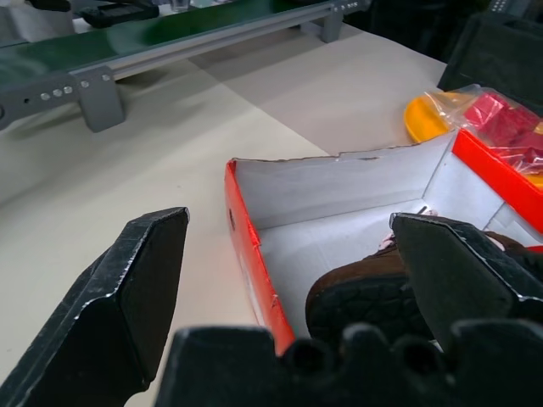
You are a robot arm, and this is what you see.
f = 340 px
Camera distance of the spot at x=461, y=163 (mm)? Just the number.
287
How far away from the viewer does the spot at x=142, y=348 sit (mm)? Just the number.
64
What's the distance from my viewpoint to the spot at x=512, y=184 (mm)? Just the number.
246
